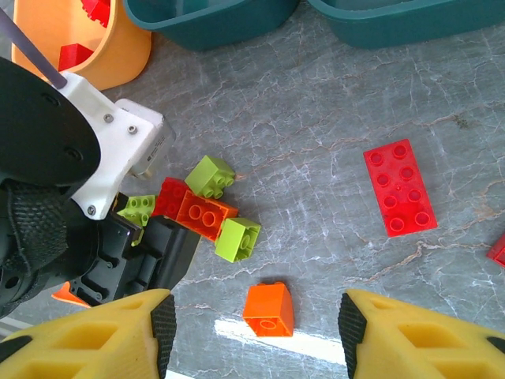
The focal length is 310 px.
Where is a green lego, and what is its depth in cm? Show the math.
Location: (213, 174)
Opposite edges: (197, 194), (225, 162)
Apparent span = √((225 − 197)² + (194 − 162)²) = 43 px
Real span ≈ 3.9 cm
Distance from the camera = focal length × real span / apparent span = 310 × 3.9 / 43 = 28.1 cm
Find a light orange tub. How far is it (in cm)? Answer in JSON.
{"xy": [55, 24], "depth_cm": 39.0}
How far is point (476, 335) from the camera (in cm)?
6.3
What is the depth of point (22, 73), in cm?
10.7
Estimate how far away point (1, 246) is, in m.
0.10
